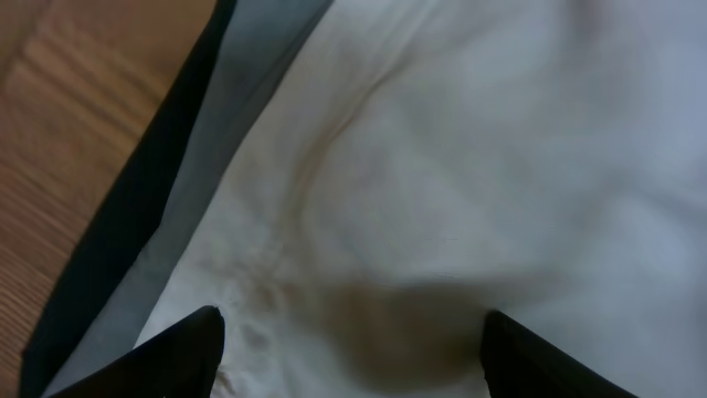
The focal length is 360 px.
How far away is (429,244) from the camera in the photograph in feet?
0.315

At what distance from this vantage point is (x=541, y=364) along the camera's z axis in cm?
6.7

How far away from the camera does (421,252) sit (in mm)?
96

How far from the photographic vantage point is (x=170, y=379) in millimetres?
70

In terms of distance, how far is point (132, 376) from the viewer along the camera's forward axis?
60 millimetres

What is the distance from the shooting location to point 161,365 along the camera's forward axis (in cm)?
6.7

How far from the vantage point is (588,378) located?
0.199ft

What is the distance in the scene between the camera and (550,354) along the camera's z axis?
6.9 cm

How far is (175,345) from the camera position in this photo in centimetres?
7.2
